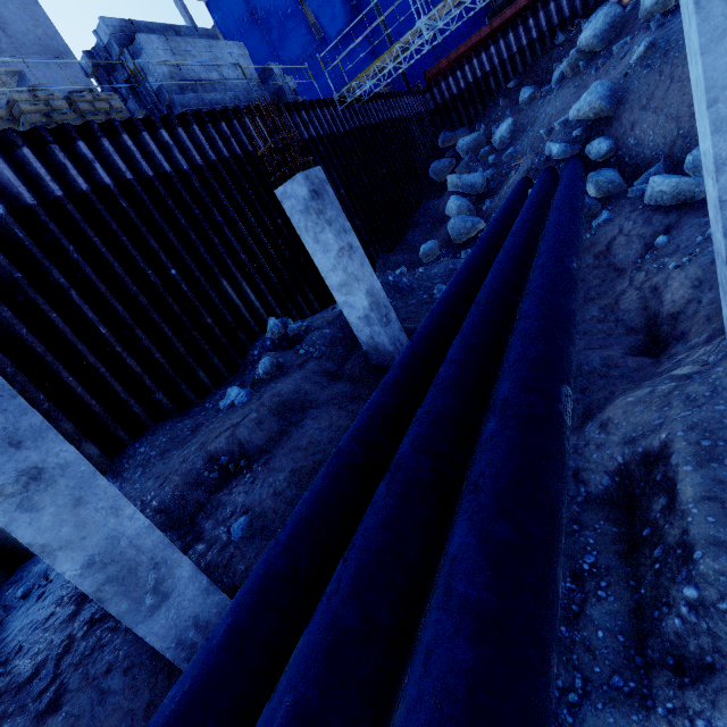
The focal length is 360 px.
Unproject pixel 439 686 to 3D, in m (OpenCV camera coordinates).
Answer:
(0.35, 1.50, 1.68)

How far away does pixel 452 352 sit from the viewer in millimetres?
4449

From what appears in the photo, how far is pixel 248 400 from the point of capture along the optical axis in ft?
22.8

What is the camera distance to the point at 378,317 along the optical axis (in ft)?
21.2

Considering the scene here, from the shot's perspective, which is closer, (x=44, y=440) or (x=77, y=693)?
(x=44, y=440)

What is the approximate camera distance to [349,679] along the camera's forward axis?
1983 millimetres

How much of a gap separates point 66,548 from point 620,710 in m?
4.33

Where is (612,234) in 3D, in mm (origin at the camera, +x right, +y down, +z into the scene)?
(5889, -3045, 8586)

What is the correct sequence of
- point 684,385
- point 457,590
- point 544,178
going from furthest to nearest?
point 544,178, point 684,385, point 457,590

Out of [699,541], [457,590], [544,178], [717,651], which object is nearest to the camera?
[457,590]

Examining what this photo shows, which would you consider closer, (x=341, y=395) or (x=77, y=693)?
(x=77, y=693)

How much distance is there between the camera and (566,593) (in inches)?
137

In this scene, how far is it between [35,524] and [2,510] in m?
0.22

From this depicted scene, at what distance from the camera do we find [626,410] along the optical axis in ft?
15.3

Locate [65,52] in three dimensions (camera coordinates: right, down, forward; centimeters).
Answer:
(-2379, -2479, 2900)

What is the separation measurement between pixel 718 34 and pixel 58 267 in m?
9.42

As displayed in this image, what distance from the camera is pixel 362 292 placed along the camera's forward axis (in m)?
6.22

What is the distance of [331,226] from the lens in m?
5.86

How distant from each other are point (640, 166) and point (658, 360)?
27.1 ft

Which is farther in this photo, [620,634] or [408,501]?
[620,634]

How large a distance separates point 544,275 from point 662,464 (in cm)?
266

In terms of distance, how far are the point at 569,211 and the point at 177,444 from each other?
28.6 feet

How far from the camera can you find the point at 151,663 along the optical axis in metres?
3.75
